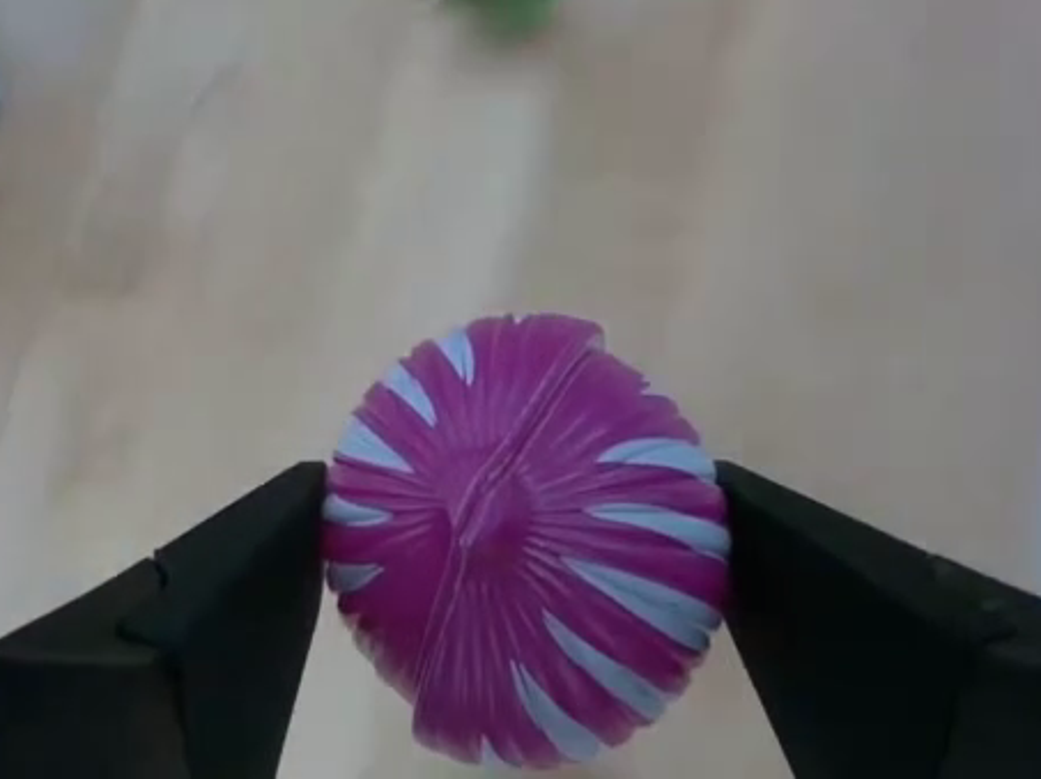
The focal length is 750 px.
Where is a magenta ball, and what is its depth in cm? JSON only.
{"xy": [527, 522], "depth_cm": 8.6}
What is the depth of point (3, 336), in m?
0.24
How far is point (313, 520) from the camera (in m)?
0.09
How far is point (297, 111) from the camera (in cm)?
23.1
